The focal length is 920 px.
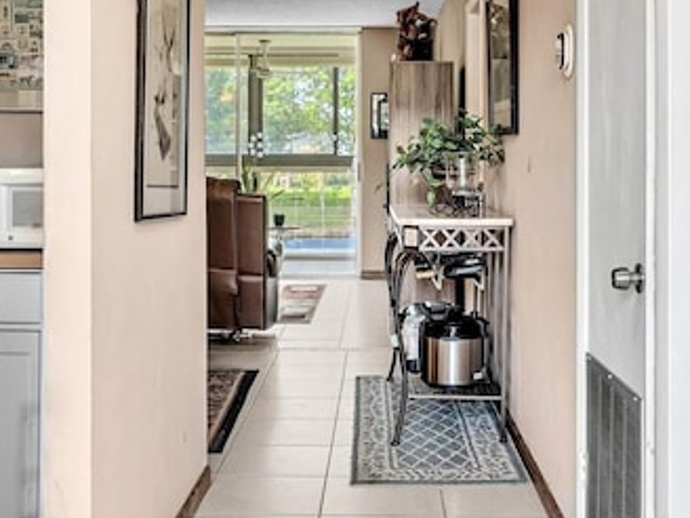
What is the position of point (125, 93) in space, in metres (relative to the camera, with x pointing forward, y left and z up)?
(2.33, 0.55, 0.42)

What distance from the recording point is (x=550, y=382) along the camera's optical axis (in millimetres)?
3219

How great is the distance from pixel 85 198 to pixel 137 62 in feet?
1.70

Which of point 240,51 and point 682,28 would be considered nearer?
point 682,28

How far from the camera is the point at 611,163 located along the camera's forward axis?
237 cm

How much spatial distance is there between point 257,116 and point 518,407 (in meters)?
5.82

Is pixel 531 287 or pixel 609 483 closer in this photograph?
pixel 609 483

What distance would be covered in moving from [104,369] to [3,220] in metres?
0.77

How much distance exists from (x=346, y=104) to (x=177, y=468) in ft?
21.1

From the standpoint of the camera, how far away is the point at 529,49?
11.3 feet

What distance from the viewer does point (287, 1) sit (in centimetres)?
700

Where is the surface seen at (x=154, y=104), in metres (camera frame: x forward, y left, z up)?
(2.58, 0.53, 0.43)

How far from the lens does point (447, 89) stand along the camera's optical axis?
622 centimetres

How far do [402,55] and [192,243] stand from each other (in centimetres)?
422

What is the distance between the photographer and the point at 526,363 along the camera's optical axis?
12.1ft

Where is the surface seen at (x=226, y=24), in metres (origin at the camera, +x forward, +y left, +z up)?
(8.45, 1.10, 2.17)

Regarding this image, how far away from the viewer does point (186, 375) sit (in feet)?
10.4

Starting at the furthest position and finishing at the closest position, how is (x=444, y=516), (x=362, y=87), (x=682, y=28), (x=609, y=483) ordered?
(x=362, y=87) → (x=444, y=516) → (x=609, y=483) → (x=682, y=28)

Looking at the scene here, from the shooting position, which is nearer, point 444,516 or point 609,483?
point 609,483

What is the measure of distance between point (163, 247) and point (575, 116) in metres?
1.28

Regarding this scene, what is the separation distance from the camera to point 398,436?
395cm

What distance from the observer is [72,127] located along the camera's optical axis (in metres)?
2.06

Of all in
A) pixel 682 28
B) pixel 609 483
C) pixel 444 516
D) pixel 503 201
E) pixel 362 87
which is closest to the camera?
pixel 682 28
